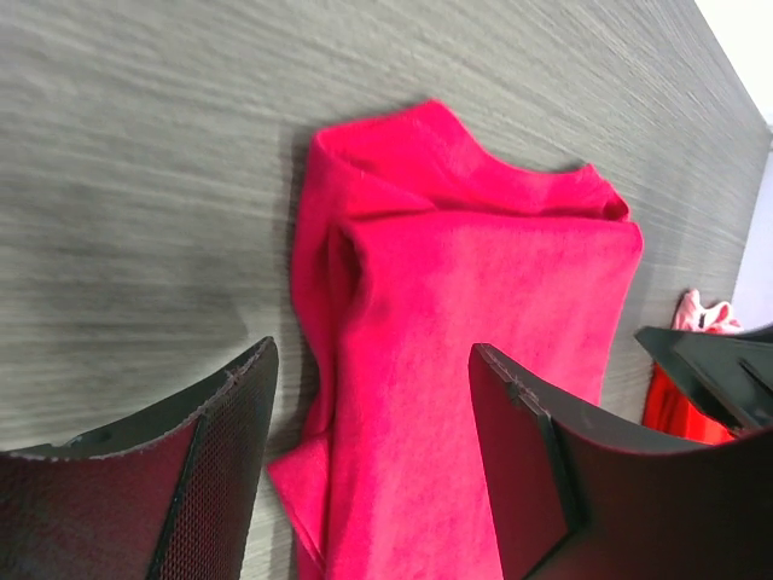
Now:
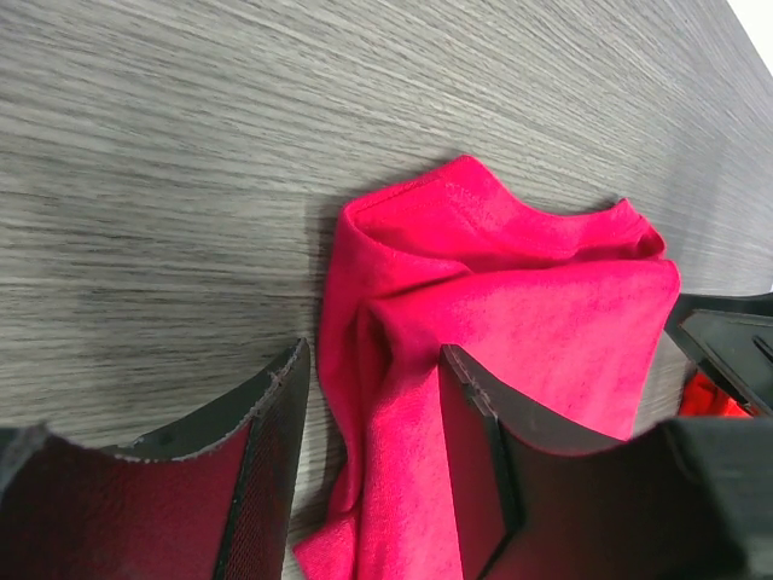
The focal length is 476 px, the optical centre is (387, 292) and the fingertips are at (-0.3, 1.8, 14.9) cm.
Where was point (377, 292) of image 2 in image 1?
[348, 213]
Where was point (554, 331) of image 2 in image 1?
[521, 276]
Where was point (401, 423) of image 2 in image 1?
[373, 348]
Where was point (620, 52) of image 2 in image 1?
[582, 22]
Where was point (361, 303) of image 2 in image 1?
[332, 224]
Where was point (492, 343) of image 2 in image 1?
[460, 279]
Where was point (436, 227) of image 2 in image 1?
[405, 163]
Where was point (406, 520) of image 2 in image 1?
[377, 439]
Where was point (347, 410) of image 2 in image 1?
[319, 331]
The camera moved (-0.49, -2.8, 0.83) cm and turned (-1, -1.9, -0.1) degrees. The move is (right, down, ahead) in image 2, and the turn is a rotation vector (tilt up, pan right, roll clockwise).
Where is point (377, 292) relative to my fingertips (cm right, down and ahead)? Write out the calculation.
In image 1: (348, 213)
Lens distortion: small
Corrected for the turn = (348, 213) rotated by (1, 1.9, 0.1) degrees = (364, 205)
Disparity in y = 205 - 292 = -87 px
Pixels from centre = 205 - 292 = -87 px
Depth = (focal length * move down - pixels from centre * move ahead) / disparity = (476 * (-2.8) - (-87) * 0.83) / (-87) = (-1332.8 - (-72.21)) / (-87) = -1260.59 / (-87) = 14.5 cm
Right of the camera = (x - centre x) * depth / focal length = (377 - 387) * 14.5 / 476 = -0.3 cm
Down from the camera = (y - centre y) * depth / focal length = (292 - 292) * 14.5 / 476 = 0.0 cm
Offset = (right, down, depth) - fingertips = (-0.3, 0.0, 14.5) - (-0.3, 1.8, 14.9) = (0.0, -1.8, -0.4) cm
Is that point where the fingertips would close? maybe
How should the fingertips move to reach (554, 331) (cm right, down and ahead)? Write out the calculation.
In image 1: (521, 276)
Lens distortion: small
Corrected for the turn = (521, 276) rotated by (1, 1.9, 0.1) degrees = (538, 268)
Disparity in y = 268 - 331 = -63 px
Pixels from centre = 268 - 292 = -24 px
Depth = (focal length * move down - pixels from centre * move ahead) / disparity = (476 * (-2.8) - (-24) * 0.83) / (-63) = (-1332.8 - (-19.92)) / (-63) = -1312.88 / (-63) = 20.8 cm
Right of the camera = (x - centre x) * depth / focal length = (554 - 387) * 20.8 / 476 = 7.3 cm
Down from the camera = (y - centre y) * depth / focal length = (331 - 292) * 20.8 / 476 = 1.7 cm
Offset = (right, down, depth) - fingertips = (7.3, 1.7, 20.8) - (-0.3, 1.8, 14.9) = (7.6, -0.1, 5.9) cm
Is that point where the fingertips would close? no
